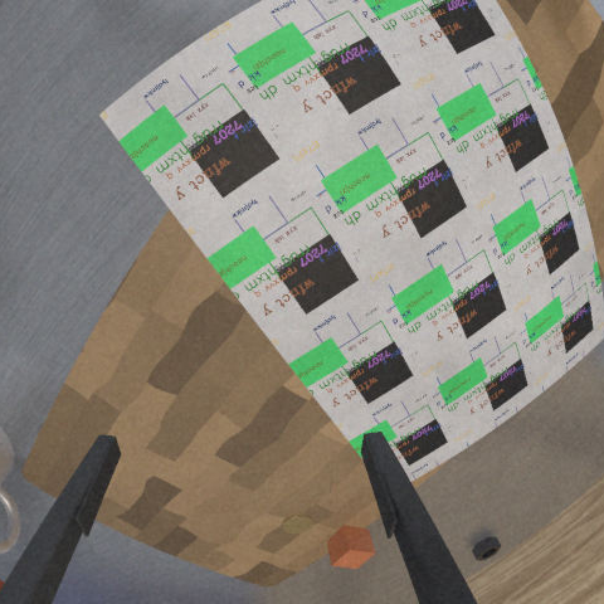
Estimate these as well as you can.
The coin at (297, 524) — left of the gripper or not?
No
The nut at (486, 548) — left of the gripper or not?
No
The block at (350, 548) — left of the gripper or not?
No
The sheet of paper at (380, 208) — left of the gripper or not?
No
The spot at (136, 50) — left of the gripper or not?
Yes
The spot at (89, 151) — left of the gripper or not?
Yes
